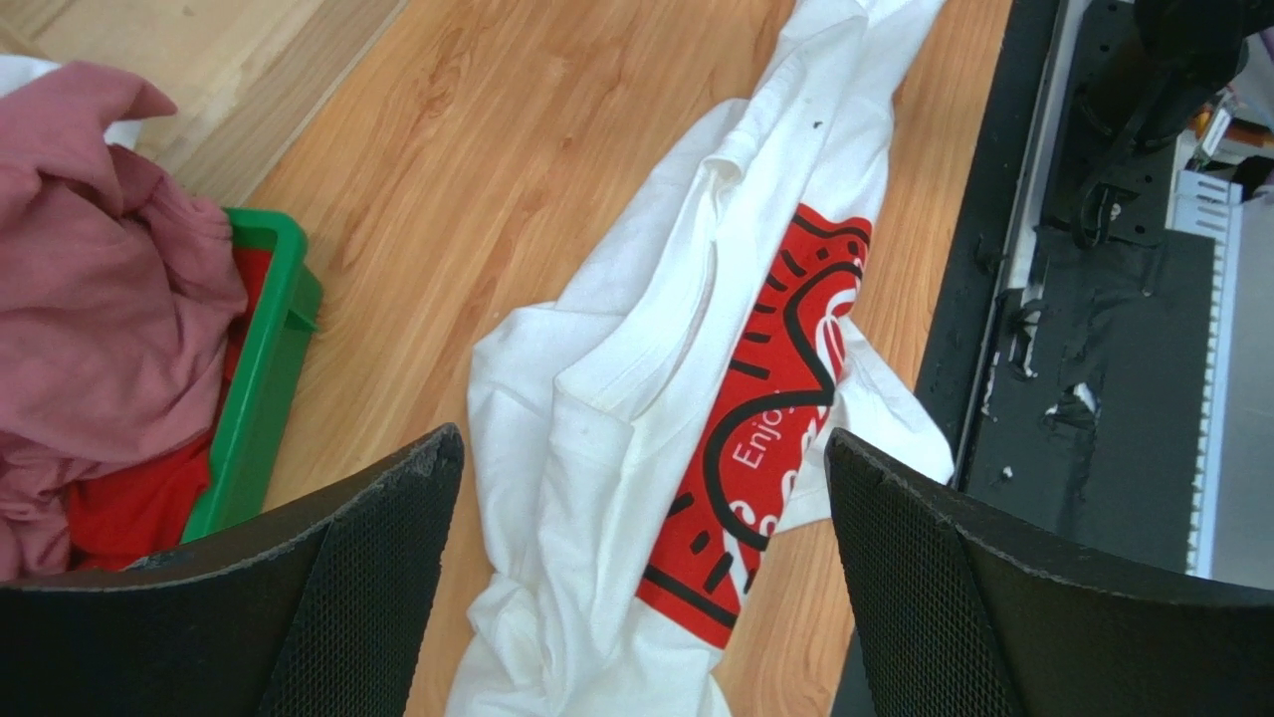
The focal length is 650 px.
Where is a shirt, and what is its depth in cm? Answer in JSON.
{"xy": [629, 374], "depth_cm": 31.9}
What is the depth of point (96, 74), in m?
0.30
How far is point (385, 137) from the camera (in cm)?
44.5
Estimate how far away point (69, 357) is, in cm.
26.2
